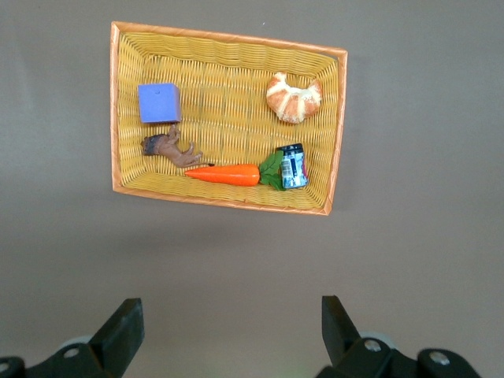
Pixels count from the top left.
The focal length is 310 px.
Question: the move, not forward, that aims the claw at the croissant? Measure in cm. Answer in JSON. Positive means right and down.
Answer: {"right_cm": 8.6, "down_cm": -16.6}

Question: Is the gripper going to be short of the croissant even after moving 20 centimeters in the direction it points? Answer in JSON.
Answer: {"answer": true}

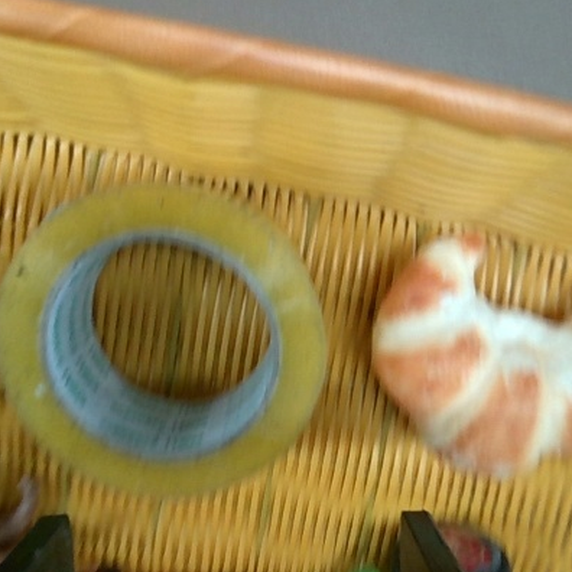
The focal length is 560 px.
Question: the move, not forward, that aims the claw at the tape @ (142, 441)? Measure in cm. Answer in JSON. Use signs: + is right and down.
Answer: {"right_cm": -3.7, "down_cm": -0.9}

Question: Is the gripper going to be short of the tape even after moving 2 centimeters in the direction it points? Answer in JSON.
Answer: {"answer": true}

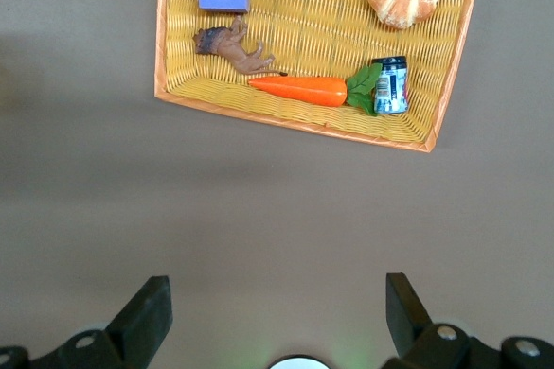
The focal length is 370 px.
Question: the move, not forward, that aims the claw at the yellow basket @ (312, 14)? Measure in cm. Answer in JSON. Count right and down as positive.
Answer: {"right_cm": 2.6, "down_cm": -20.6}

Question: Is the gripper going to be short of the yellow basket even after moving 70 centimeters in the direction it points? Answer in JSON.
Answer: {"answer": false}

